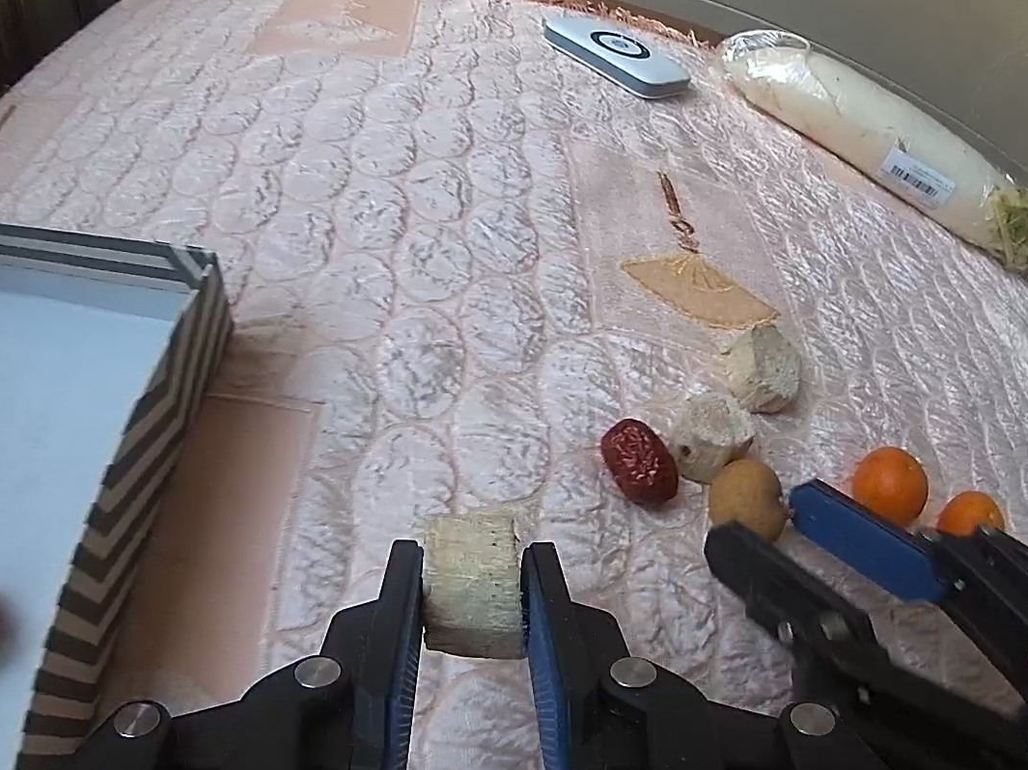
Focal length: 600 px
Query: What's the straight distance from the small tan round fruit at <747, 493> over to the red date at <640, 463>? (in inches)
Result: around 1.4 in
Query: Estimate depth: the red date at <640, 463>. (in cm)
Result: around 17.2 cm
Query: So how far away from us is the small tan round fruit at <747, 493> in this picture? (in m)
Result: around 0.162 m
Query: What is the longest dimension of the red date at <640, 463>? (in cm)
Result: around 2.8 cm
